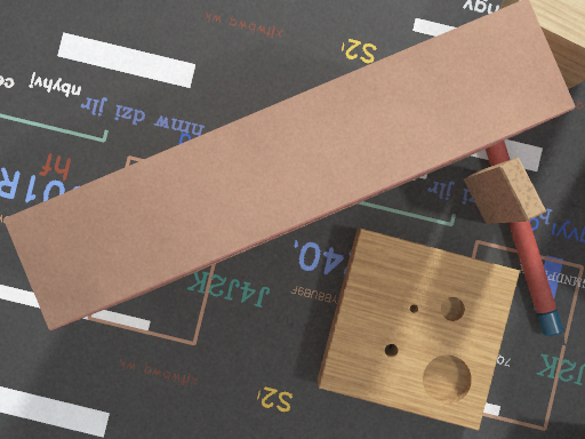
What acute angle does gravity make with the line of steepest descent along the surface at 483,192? approximately 0 degrees
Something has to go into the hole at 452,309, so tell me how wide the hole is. approximately 0.01 meters
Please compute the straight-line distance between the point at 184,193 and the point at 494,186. approximately 0.16 meters
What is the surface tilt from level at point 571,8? approximately 0 degrees
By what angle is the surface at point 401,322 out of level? approximately 0 degrees
